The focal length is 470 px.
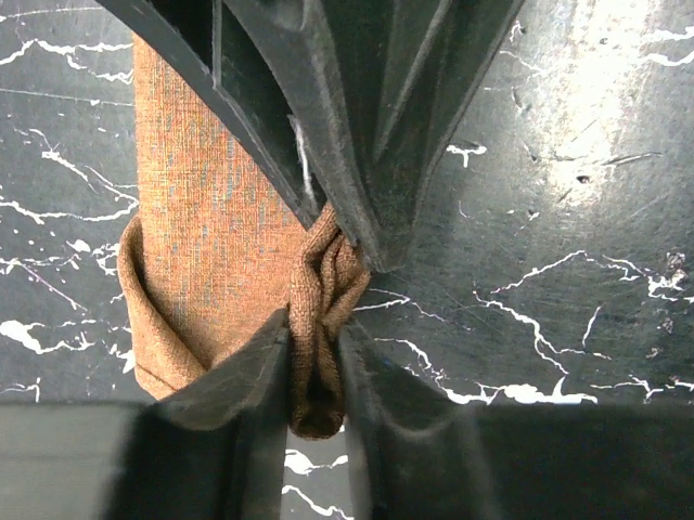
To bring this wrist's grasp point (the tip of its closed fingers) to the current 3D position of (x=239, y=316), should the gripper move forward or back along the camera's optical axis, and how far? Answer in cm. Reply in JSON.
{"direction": "forward", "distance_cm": 4.5}

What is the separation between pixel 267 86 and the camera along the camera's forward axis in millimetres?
108

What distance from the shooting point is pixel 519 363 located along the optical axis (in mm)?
193

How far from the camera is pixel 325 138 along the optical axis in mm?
92

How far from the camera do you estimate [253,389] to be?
0.275ft

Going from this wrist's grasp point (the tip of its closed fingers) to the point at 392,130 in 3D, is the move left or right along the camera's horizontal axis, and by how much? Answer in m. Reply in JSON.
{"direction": "right", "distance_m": 0.020}

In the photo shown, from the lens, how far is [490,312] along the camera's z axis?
0.191 metres

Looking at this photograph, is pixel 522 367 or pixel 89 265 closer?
pixel 522 367

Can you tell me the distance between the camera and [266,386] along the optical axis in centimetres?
8.7

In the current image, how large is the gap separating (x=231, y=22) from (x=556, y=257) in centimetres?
14.3

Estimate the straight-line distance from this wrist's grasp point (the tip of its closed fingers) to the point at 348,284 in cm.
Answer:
2.2

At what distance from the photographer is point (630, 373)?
0.608 feet

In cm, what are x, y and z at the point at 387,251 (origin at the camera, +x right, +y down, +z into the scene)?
(1.0, -0.2, 11.7)

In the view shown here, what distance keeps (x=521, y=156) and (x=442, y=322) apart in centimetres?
7.1

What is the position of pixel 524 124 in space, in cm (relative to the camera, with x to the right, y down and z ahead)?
(6.5, -5.0, 17.6)

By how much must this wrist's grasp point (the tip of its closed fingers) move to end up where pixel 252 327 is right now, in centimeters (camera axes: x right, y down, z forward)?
(-2.9, 0.9, 4.5)

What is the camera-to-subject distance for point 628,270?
179 millimetres

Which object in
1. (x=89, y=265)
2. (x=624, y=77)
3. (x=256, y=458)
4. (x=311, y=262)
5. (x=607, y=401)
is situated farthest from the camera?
(x=89, y=265)

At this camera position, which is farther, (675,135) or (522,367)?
(522,367)

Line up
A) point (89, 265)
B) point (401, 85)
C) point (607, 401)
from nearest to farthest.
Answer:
point (401, 85) → point (607, 401) → point (89, 265)

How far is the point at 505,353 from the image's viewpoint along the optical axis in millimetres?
193

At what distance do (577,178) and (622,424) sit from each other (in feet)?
0.533

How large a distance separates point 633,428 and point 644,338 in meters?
0.176

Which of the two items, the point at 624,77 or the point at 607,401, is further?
the point at 607,401

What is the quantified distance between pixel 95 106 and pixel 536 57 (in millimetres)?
187

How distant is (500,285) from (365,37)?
0.422ft

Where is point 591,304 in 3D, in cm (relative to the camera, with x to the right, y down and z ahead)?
(9.3, 1.7, 18.3)
